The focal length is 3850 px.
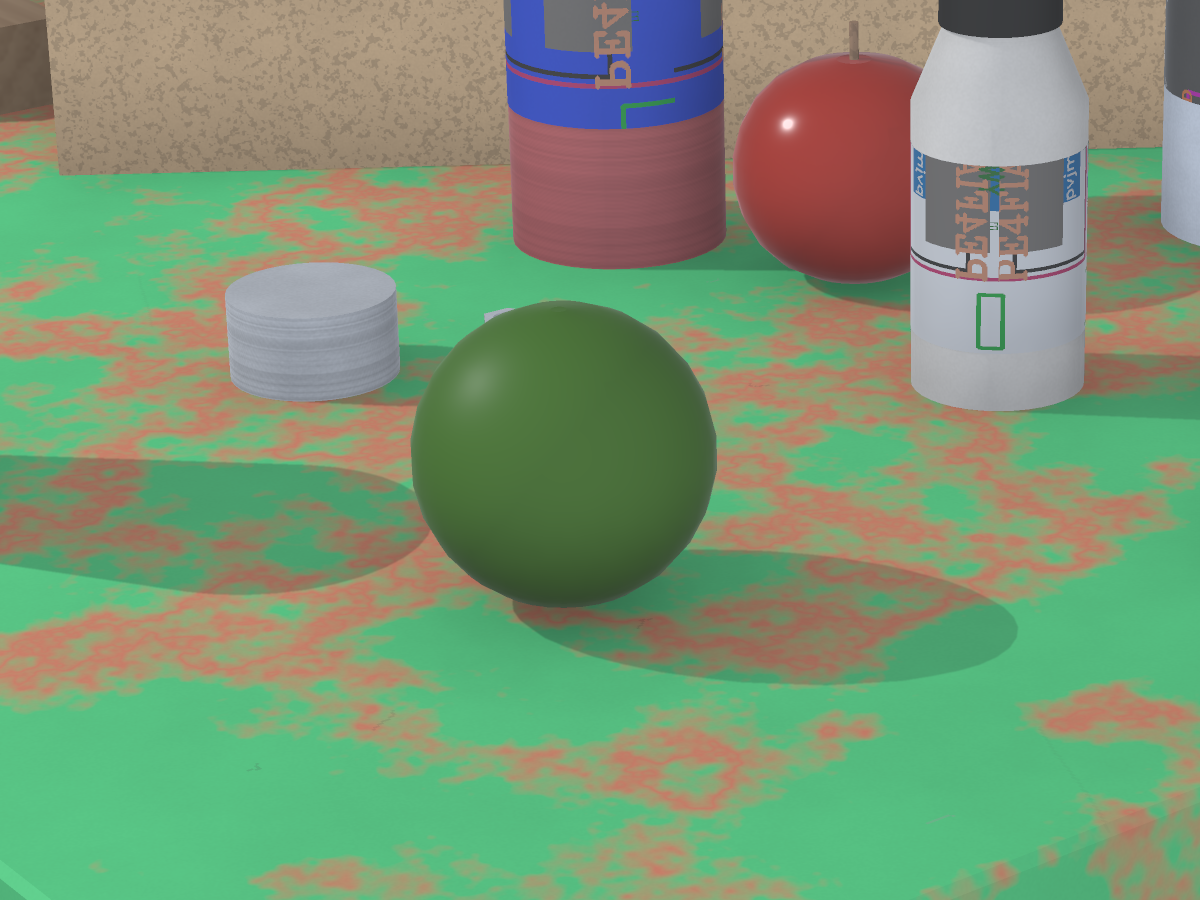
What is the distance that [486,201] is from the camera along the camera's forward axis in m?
1.116

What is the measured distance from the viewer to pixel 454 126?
45.07 inches

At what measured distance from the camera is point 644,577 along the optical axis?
82.7 cm

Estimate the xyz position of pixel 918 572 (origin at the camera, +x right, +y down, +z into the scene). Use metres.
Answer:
(0.071, 0.027, 0.855)

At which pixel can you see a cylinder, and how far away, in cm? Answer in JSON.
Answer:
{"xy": [312, 331], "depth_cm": 96.0}

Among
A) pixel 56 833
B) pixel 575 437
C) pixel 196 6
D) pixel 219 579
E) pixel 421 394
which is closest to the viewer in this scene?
pixel 56 833

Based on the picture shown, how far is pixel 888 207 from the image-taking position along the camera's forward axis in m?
1.006

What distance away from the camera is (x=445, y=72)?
1139 millimetres

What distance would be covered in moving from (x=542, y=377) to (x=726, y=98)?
348mm

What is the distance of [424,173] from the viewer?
3.749 feet

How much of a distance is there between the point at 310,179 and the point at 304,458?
22.6cm

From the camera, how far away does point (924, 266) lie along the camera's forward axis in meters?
0.945

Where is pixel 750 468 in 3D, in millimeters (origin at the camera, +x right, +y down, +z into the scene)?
(36, 4, 916)

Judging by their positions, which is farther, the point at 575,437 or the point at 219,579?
the point at 219,579

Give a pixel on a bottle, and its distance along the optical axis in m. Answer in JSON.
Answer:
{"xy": [998, 210], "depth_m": 0.927}

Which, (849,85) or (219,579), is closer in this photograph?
(219,579)

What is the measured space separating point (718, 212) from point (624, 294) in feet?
0.159

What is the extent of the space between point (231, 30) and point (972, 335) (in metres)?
0.294

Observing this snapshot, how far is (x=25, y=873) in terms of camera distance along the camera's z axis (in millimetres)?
734
